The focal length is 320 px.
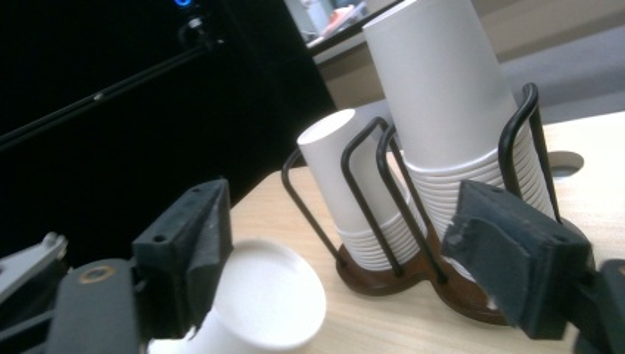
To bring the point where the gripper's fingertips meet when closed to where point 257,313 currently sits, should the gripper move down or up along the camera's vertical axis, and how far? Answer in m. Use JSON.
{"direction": "down", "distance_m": 0.045}

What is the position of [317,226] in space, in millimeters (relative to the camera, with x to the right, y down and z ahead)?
(5, 45, 294)

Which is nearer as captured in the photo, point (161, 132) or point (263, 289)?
point (263, 289)

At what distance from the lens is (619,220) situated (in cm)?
22.3

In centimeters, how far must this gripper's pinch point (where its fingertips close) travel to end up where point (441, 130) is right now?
9.2

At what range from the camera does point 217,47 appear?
1.112 metres

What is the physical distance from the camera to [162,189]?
3.103ft

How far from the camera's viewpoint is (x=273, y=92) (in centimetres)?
125.8

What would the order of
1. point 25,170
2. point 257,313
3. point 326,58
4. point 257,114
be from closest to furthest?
point 257,313 < point 25,170 < point 257,114 < point 326,58

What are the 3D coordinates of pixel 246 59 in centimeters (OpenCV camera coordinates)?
(-24.2, -43.6, 118.9)

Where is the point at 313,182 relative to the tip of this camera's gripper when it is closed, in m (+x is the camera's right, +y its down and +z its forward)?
(-0.007, 0.002, 0.437)

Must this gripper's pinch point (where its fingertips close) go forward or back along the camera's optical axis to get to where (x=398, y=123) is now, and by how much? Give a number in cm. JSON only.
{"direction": "forward", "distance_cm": 8.3}

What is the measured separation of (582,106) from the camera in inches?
55.14

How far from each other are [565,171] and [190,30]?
3.625 feet

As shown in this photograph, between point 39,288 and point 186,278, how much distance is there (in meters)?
0.151

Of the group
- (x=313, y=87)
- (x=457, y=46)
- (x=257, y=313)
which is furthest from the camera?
(x=313, y=87)

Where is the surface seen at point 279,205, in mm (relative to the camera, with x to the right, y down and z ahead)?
(-55, 48, 539)

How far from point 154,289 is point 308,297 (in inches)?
3.22

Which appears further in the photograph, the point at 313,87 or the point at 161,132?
the point at 313,87

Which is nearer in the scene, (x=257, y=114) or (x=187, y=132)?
(x=187, y=132)

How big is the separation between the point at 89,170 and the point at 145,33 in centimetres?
44.1

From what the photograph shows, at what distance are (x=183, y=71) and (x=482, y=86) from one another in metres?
1.036

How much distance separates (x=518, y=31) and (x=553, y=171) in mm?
1326

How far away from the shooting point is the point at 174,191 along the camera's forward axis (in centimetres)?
97.2

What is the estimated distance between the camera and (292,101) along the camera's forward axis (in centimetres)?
131.9

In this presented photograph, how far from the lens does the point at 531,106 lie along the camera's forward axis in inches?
6.20

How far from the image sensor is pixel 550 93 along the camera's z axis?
1617 millimetres
